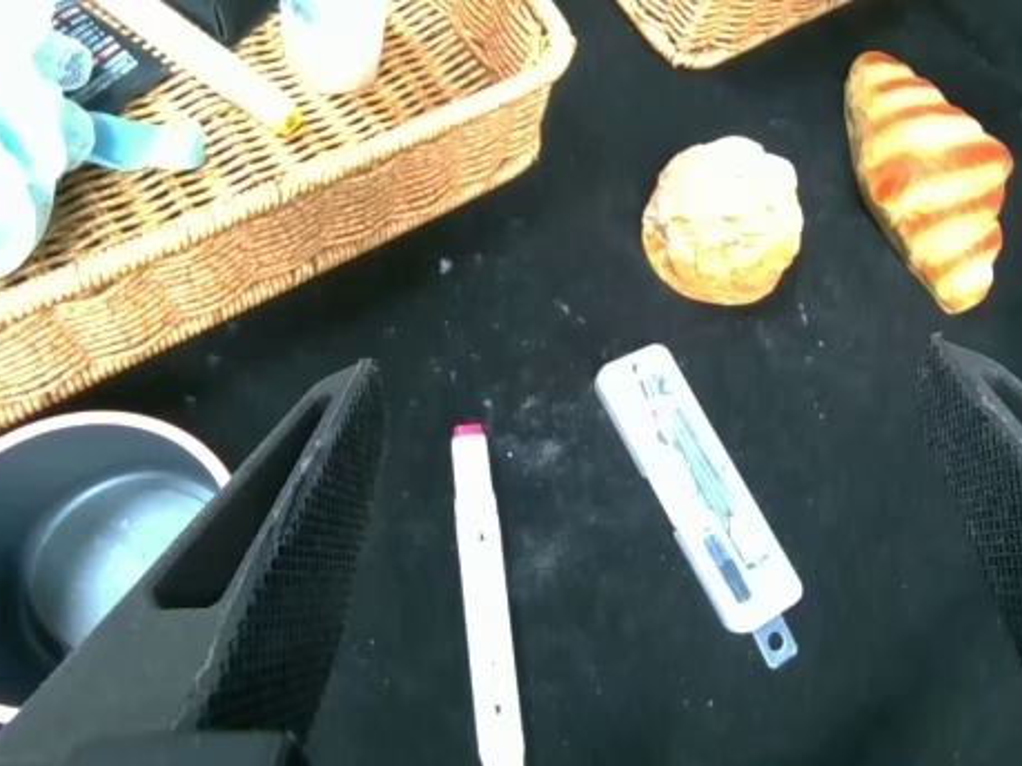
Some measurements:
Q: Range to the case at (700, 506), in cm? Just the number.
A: 30.2
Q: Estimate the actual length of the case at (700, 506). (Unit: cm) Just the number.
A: 14.6
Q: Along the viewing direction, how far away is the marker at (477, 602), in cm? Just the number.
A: 26.7
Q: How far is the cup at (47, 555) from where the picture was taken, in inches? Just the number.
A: 9.6
